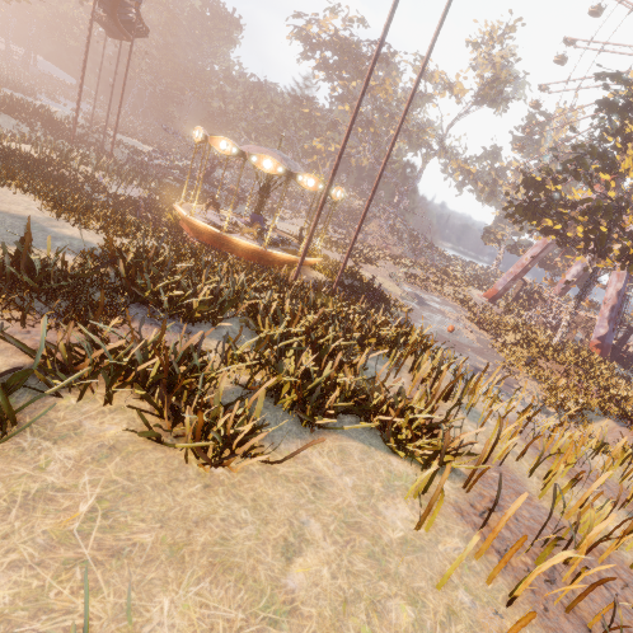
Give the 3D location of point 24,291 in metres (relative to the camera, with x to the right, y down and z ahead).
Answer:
(-5.08, -0.41, 7.58)

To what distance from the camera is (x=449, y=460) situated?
7219mm

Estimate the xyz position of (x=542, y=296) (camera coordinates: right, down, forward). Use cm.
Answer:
(2513, -212, 4350)

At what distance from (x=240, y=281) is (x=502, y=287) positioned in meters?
41.8

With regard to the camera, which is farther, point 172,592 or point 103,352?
point 103,352

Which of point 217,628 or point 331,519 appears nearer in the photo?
point 217,628

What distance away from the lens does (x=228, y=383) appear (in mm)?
7447

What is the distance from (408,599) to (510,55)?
267ft

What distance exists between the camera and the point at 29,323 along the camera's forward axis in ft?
23.1

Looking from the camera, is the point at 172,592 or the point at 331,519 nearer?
the point at 172,592

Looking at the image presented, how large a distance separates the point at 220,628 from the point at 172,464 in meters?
2.10

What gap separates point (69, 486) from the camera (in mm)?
4440

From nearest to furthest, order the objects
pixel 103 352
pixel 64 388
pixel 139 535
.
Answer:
pixel 139 535
pixel 64 388
pixel 103 352

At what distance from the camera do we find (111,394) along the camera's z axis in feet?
19.0

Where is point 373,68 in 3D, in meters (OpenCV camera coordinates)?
(1.68, -7.08, 11.97)

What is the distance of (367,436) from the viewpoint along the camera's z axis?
7.40 m

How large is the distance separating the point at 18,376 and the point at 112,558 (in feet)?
8.05

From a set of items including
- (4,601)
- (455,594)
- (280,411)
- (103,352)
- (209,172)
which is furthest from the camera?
(209,172)

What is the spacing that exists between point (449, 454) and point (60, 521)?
20.0 ft

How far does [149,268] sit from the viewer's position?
1011cm

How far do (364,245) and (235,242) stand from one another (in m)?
32.5

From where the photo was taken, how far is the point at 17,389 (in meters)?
5.17

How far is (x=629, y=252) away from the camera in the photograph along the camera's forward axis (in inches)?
914
